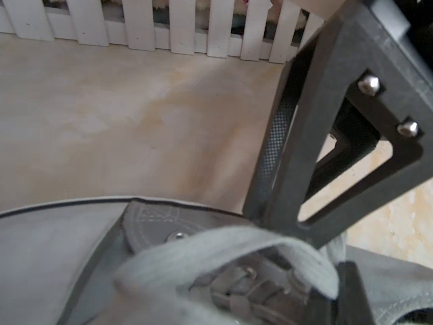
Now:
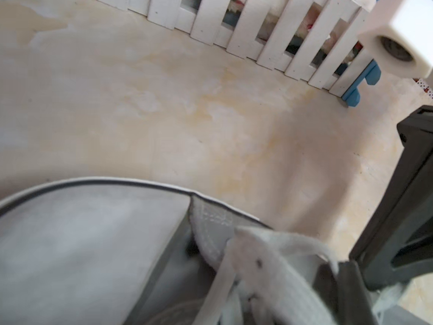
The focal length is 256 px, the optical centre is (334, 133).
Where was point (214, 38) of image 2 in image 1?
[153, 43]
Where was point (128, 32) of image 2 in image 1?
[59, 61]
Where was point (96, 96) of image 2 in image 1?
[33, 131]
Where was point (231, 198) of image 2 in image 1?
[194, 194]
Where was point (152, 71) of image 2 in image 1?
[91, 93]
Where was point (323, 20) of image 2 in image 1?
out of view
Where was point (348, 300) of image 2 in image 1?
on the gripper
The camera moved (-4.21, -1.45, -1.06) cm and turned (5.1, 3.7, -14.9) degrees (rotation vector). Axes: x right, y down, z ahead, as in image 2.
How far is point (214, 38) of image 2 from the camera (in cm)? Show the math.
In image 1: (153, 43)
Lens distortion: small, but non-square pixels can throw off triangulation
Depth ≈ 23.5 cm
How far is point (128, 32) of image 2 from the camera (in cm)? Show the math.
In image 1: (59, 61)
Lens distortion: small, but non-square pixels can throw off triangulation
Depth ≈ 19.2 cm
